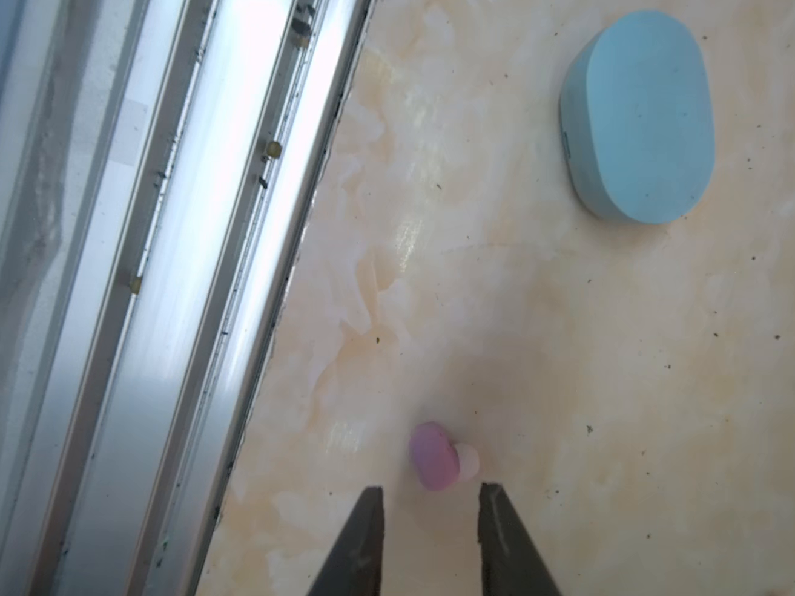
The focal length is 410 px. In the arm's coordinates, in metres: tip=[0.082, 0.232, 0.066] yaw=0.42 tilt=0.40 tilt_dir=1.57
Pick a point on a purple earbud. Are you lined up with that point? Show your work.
Purple earbud: at (434, 457)
Spot straight below the gripper: (404, 413)
Gap right in the picture ≈ 0.009 m
Gap up in the picture ≈ -0.009 m
Picture right, in the arm's axes = (cos(yaw), sin(yaw)) = (cos(0.42), sin(0.42)) = (0.913, 0.408)
Picture up, in the arm's axes = (-sin(yaw), cos(yaw)) = (-0.408, 0.913)
Move = gap right × picture right + gap up × picture up = 0.009 × (0.913, 0.408) + (-0.009) × (-0.408, 0.913) = (0.012, -0.005) m
Target = tip + move = (0.082, 0.232) + (0.012, -0.005) = (0.094, 0.227) m
Distance to move = √(0.012² + (-0.005)²) = 0.013 m
Lined up (within 0.02 m)? 0.013 < 0.02, so yes
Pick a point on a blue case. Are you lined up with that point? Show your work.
Blue case: at (638, 115)
Spot straight below the gripper: (404, 413)
Gap right in the picture ≈ 0.067 m
Gap up in the picture ≈ 0.094 m
Picture right, in the arm's axes = (cos(yaw), sin(yaw)) = (cos(0.42), sin(0.42)) = (0.913, 0.408)
Picture up, in the arm's axes = (-sin(yaw), cos(yaw)) = (-0.408, 0.913)
Move = gap right × picture right + gap up × picture up = 0.067 × (0.913, 0.408) + 0.094 × (-0.408, 0.913) = (0.023, 0.113) m
Target = tip + move = (0.082, 0.232) + (0.023, 0.113) = (0.105, 0.345) m
Distance to move = √(0.023² + 0.113²) = 0.115 m
Lined up (within 0.02 m)? 0.115 ≥ 0.02, so no
